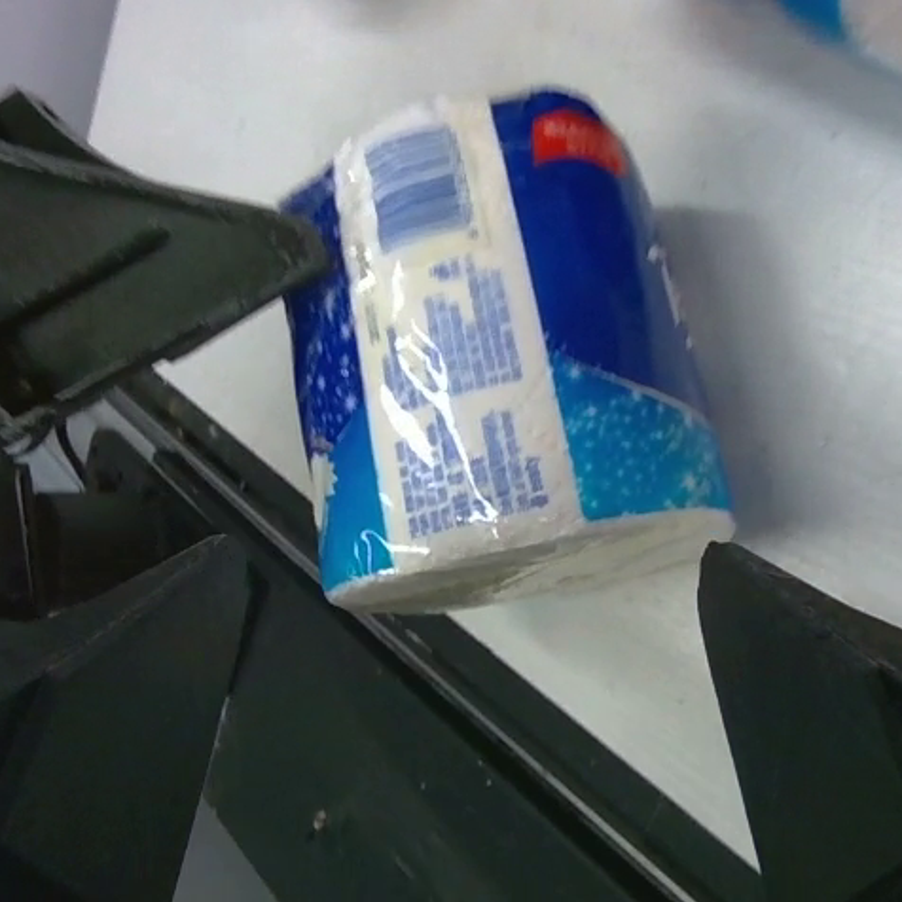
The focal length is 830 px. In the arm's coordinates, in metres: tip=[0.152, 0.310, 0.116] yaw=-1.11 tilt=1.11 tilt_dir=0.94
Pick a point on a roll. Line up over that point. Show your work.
Roll: at (512, 440)
Where the gripper would land: (560, 547)
Offset right in the picture ≈ -0.009 m
Offset up in the picture ≈ 0.022 m
Picture right, in the arm's axes = (cos(yaw), sin(yaw)) = (cos(-1.11), sin(-1.11)) = (0.445, -0.896)
Picture up, in the arm's axes = (-sin(yaw), cos(yaw)) = (0.896, 0.445)
Move = offset right * picture right + offset up * picture up = -0.009 * (0.445, -0.896) + 0.022 * (0.896, 0.445) = (0.016, 0.018) m
Goal = tip + move = (0.152, 0.310) + (0.016, 0.018) = (0.168, 0.328) m
Length of the move = sqrt(0.016^2 + 0.018^2) = 0.024 m
Already lined up (within 0.02 m)? 0.024 >= 0.02, so no
